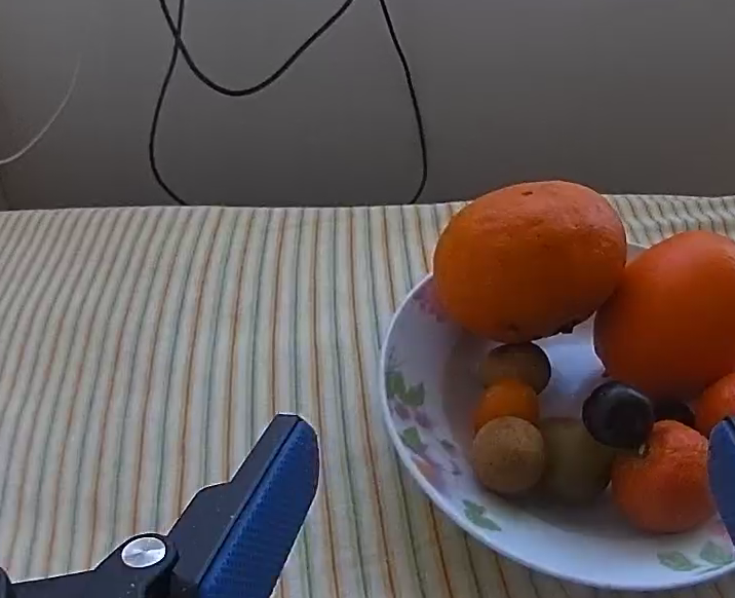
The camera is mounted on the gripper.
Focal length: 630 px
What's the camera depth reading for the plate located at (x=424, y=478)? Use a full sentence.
The estimated depth of the plate located at (x=424, y=478) from the camera is 19.0 cm.
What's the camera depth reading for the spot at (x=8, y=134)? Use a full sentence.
The estimated depth of the spot at (x=8, y=134) from the camera is 50.5 cm.
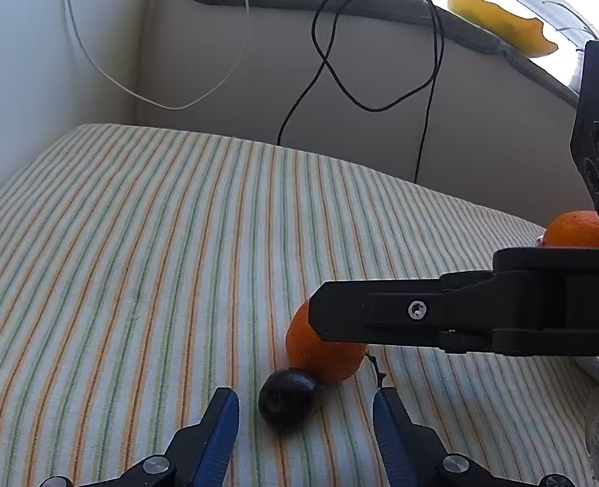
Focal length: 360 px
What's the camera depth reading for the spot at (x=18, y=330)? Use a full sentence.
The estimated depth of the spot at (x=18, y=330) from the camera is 11.4 cm.
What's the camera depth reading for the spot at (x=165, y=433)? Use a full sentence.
The estimated depth of the spot at (x=165, y=433) from the camera is 10.3 cm.
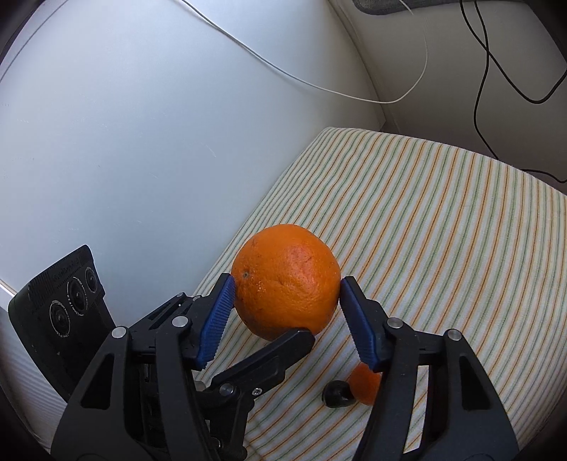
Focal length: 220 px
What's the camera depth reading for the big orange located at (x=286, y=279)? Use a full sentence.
The estimated depth of the big orange located at (x=286, y=279) from the camera is 9.5 cm.
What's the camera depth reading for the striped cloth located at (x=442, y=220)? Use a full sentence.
The estimated depth of the striped cloth located at (x=442, y=220) from the camera is 13.2 cm.
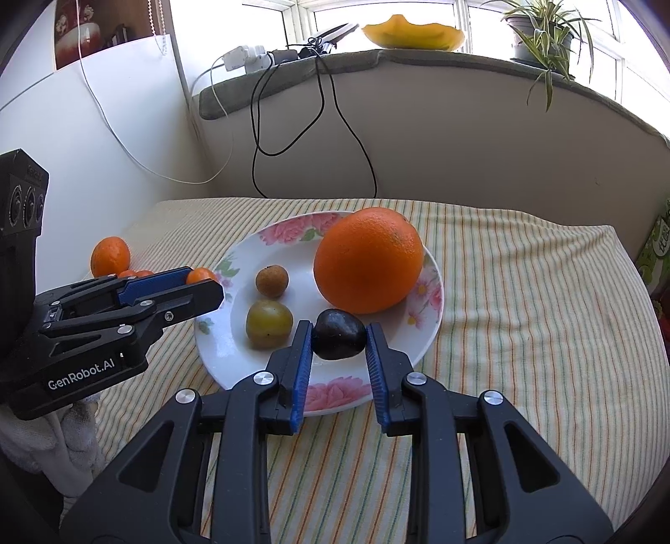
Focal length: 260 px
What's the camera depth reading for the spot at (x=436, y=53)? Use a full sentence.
The estimated depth of the spot at (x=436, y=53) from the camera is 27.7 cm.
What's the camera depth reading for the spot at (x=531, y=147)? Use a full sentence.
The estimated depth of the spot at (x=531, y=147) from the camera is 31.5 cm.
